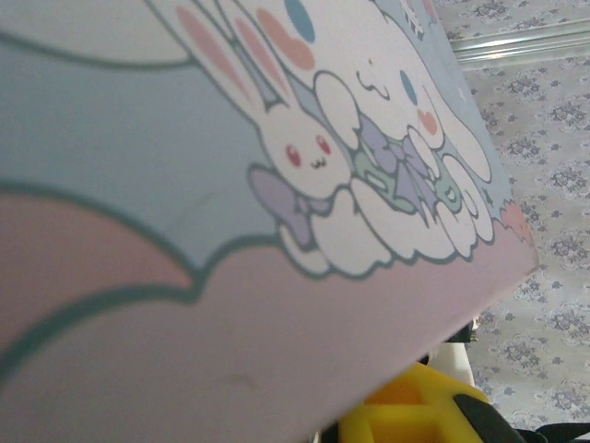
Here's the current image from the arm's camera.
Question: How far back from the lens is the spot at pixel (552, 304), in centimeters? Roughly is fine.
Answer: 57 cm or so.

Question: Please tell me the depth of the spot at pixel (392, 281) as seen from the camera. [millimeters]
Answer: Looks like 76 mm.

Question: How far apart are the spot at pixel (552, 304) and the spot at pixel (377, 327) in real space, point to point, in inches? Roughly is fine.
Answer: approx 25 in

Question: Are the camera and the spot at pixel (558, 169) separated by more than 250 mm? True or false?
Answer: true

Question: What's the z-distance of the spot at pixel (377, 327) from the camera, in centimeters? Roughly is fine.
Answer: The camera is 7 cm from the spot at pixel (377, 327).

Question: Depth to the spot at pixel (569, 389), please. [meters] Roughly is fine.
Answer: It's roughly 0.54 m from the lens.

